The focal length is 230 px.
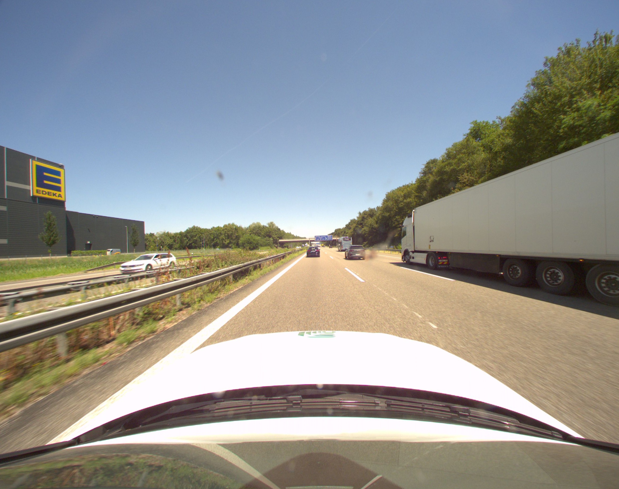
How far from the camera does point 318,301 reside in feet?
20.6

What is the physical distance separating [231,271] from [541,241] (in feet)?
33.8

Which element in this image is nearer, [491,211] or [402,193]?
[491,211]

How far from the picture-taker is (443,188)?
112ft

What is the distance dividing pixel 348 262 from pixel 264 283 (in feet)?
40.2

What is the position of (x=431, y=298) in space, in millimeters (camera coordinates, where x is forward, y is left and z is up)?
(6446, -3268, -1529)

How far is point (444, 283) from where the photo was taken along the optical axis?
8.80m

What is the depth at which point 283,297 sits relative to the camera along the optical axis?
688 centimetres

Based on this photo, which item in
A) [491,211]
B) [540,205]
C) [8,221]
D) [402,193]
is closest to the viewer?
[540,205]

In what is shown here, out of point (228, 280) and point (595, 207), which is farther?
point (228, 280)

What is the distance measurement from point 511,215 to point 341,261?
15.5 metres

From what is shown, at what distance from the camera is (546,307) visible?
538cm

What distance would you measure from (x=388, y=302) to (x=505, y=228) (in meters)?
5.79

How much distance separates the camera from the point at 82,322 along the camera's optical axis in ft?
10.3

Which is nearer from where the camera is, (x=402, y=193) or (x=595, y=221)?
(x=595, y=221)

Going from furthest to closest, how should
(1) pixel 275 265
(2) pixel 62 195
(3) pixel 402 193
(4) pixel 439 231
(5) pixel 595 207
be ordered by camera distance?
1. (2) pixel 62 195
2. (3) pixel 402 193
3. (1) pixel 275 265
4. (4) pixel 439 231
5. (5) pixel 595 207

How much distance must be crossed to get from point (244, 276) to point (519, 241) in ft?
35.9

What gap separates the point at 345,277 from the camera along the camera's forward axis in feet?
35.9

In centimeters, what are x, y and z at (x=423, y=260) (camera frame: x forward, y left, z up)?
(1485, -704, -110)

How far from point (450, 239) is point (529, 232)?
4.40 metres

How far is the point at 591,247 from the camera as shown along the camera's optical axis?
578 cm

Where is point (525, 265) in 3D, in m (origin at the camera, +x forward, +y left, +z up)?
(7.84, -7.15, -0.74)

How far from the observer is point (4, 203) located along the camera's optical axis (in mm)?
57429
